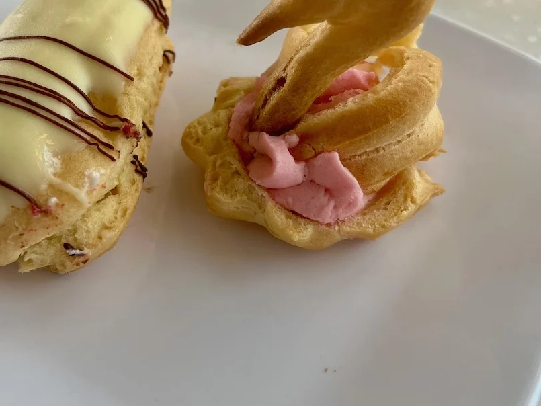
[INFO] point-to-point distance the white chocolate glaze @ [18, 128]–the pink cream filling @ [310, 175] (m): 0.070
